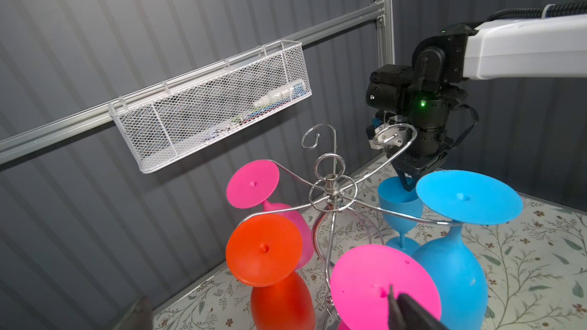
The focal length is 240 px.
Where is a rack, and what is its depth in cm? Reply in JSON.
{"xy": [168, 125], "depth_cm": 42.8}
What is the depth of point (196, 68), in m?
0.541
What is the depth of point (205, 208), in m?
0.651
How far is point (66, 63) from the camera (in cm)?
43.3
